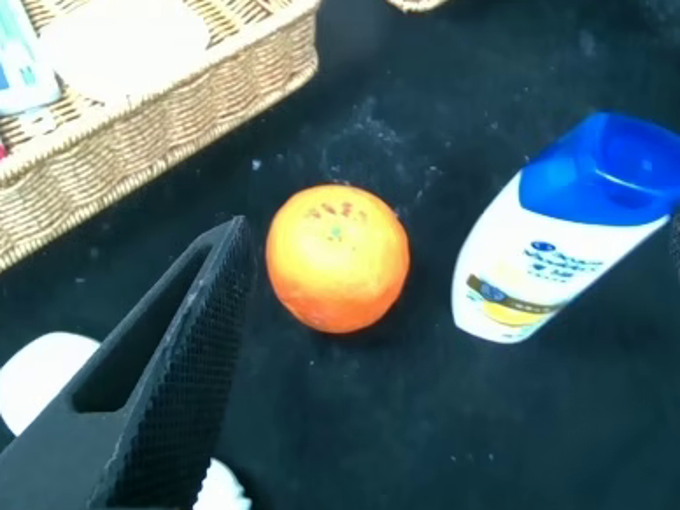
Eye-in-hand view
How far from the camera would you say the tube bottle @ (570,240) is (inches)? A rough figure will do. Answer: Approx. 8 inches
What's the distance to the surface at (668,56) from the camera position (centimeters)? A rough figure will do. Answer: Approx. 43 centimeters
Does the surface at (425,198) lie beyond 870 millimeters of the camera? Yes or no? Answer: No
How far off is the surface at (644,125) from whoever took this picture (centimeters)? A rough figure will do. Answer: Approx. 18 centimeters
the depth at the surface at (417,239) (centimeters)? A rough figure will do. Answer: Approx. 34 centimeters
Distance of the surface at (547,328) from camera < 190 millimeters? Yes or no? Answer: No
